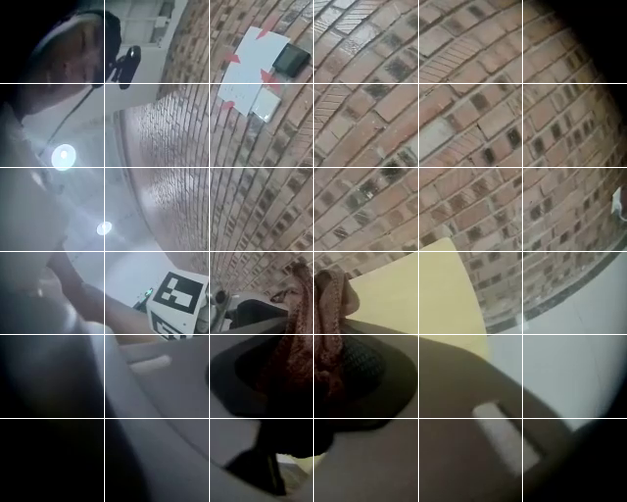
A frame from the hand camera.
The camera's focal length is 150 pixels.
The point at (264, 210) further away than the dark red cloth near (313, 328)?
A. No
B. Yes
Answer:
B
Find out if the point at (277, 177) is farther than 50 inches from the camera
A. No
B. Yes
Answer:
A
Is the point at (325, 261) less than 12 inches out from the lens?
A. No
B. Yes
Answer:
A
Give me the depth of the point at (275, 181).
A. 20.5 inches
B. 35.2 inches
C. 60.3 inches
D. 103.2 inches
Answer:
A
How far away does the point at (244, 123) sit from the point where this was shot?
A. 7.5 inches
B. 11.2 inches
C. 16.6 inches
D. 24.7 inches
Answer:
C
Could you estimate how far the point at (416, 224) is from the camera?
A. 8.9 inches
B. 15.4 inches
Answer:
B
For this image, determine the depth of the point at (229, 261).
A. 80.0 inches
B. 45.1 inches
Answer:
B
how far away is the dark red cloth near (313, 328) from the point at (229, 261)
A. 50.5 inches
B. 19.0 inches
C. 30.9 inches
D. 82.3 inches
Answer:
A
